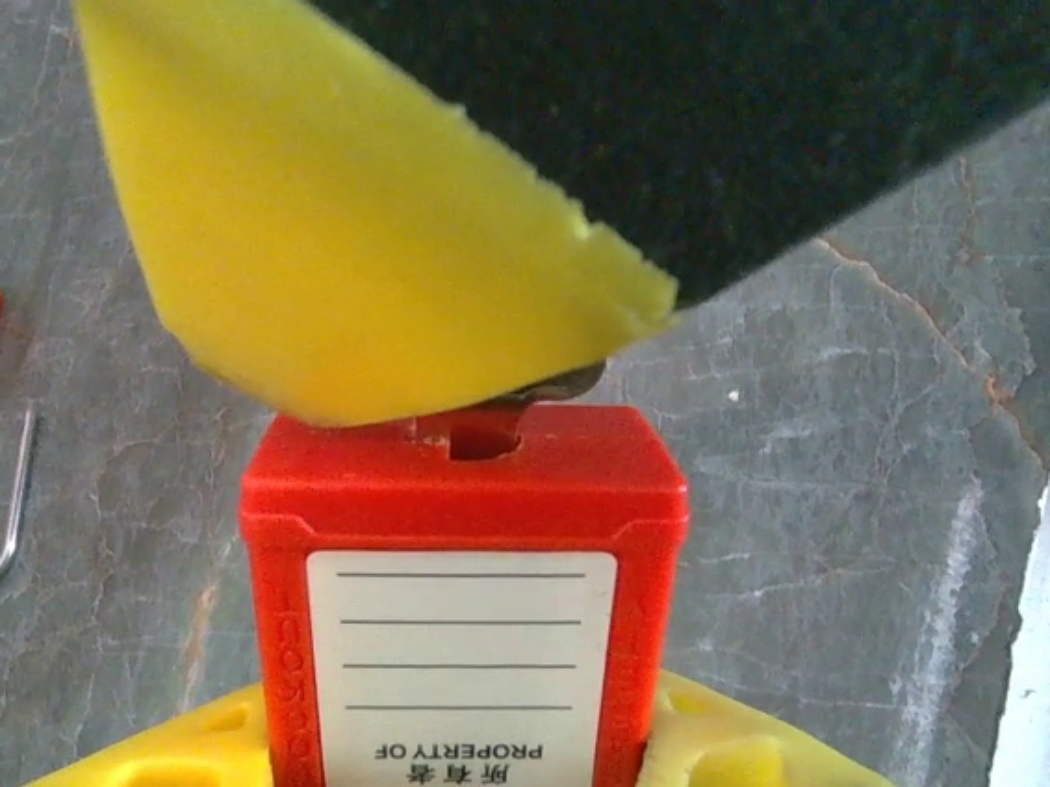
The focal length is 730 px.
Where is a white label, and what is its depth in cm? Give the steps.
Pixel: (459, 659)
Edges: (318, 678), (601, 678)
Span in the image = 601 - 318 = 283 px
Actual span ≈ 2.6 cm
Depth = focal length × actual span / span in the image = 730 × 2.6 / 283 = 6.7 cm
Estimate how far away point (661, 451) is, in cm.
6.7
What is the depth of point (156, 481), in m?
0.215
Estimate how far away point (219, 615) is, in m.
0.199
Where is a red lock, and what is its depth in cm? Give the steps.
Pixel: (464, 570)
Edges: (258, 632), (661, 632)
Span in the image = 661 - 258 = 403 px
Actual span ≈ 3.6 cm
Depth = focal length × actual span / span in the image = 730 × 3.6 / 403 = 6.5 cm
